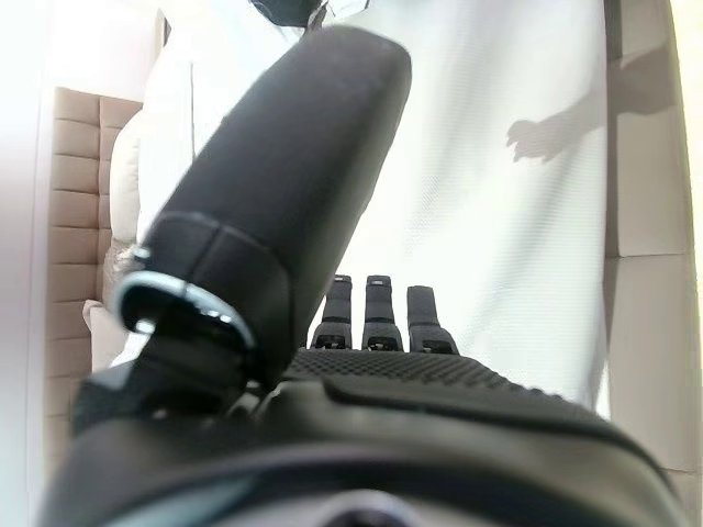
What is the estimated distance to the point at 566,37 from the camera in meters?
0.370

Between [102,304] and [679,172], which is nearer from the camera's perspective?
[679,172]

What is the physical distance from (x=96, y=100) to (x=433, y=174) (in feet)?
7.873

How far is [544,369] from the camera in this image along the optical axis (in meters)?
0.362

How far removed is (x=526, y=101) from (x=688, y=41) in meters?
0.170

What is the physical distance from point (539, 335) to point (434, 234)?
15.6 cm

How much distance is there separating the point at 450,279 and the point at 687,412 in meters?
0.284

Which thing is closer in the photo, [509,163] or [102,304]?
[509,163]

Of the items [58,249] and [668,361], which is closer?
[668,361]

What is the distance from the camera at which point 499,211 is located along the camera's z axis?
0.365 metres

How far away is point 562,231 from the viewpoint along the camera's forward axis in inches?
14.23

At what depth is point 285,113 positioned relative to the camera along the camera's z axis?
65 mm

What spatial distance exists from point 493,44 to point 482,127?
9.6 centimetres

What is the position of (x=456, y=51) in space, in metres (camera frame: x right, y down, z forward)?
(0.149, -0.235, 0.376)

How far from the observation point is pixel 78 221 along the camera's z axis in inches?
77.15

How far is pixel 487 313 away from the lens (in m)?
0.360

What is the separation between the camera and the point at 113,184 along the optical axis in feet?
6.301

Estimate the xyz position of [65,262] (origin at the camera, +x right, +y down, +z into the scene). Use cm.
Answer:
(-146.6, 1.5, 190.8)

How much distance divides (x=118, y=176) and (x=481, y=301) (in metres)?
2.087

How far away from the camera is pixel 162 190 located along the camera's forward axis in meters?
1.249

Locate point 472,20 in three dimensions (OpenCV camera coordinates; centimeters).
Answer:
(16.8, -27.0, 37.6)
